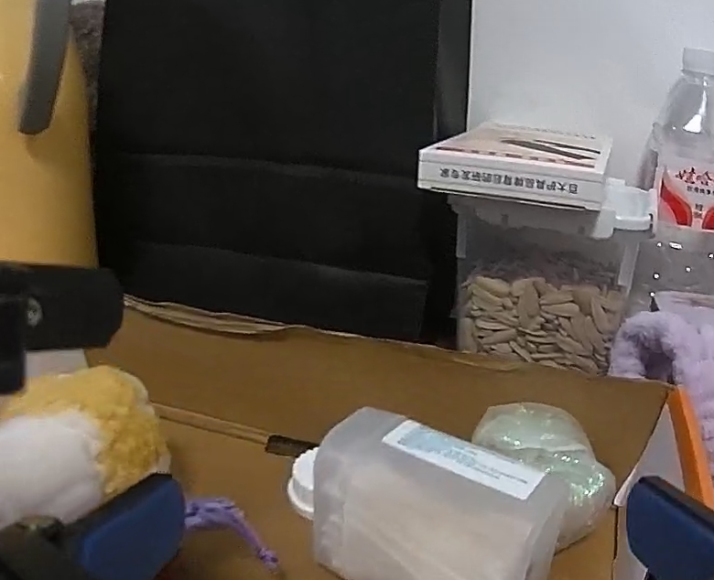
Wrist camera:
Give an estimate of the distance between pixel (309, 394) and pixel (504, 514).
[A] 0.073 meters
[B] 0.142 meters
B
Quick check: how far is pixel (351, 91) from pixel (670, 172)?
[A] 0.214 meters
[B] 0.124 meters
[C] 0.640 meters
[D] 0.370 meters
A
Could you estimate how far pixel (548, 236) is from the camera?
[A] 0.534 meters
[B] 0.379 meters
[C] 0.268 meters
[D] 0.190 meters
B
So how far away from us is pixel (464, 368) in this picture?
[A] 0.431 meters
[B] 0.298 meters
B
In this picture, how far from the camera is pixel (351, 91)?
[A] 0.261 meters
[B] 0.398 meters
[C] 0.171 meters
B
From the camera, how far is pixel (642, 499)?
[A] 0.070 meters
[B] 0.321 meters
[C] 0.116 meters
[D] 0.193 meters
C
Pixel (504, 514) and pixel (670, 172): which one is nearer to the camera?
[A] pixel (504, 514)
[B] pixel (670, 172)
A
Guess how far pixel (309, 394) is from the lens.
[A] 0.216 meters
[B] 0.141 meters
[C] 0.330 meters
C
